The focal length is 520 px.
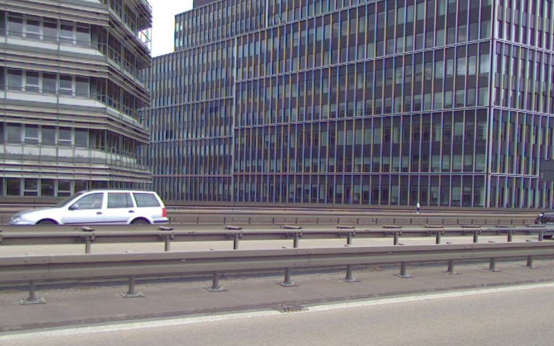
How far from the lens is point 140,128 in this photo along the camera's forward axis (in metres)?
59.3

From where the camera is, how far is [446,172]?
72474 mm

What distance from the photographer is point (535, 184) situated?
248 feet

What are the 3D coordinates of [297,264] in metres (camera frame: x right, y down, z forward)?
(0.38, 1.65, 9.67)

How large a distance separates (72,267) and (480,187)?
70.5 metres

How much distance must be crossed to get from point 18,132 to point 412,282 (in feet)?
135

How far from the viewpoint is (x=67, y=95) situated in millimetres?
44152

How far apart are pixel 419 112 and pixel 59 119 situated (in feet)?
166

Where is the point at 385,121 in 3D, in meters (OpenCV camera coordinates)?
(16.07, -7.28, 78.98)

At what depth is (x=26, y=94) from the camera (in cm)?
4273

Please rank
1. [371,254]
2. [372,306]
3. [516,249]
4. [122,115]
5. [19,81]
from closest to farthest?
[372,306]
[371,254]
[516,249]
[19,81]
[122,115]

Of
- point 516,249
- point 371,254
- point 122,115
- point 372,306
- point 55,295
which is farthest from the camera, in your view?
point 122,115

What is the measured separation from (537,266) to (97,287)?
949 centimetres

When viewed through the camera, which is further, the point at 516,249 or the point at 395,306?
the point at 516,249

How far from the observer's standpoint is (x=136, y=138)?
60.0m

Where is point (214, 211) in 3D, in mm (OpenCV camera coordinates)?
(-2842, 1674, 23557)

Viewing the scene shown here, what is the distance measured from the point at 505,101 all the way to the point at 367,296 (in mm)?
70370

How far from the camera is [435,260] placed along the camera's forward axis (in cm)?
1143

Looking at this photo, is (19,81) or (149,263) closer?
(149,263)

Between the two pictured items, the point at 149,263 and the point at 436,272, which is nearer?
the point at 149,263

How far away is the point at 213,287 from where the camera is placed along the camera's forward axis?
785 cm

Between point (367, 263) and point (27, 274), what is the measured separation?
6.41 meters

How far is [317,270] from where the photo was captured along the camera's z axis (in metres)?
9.55
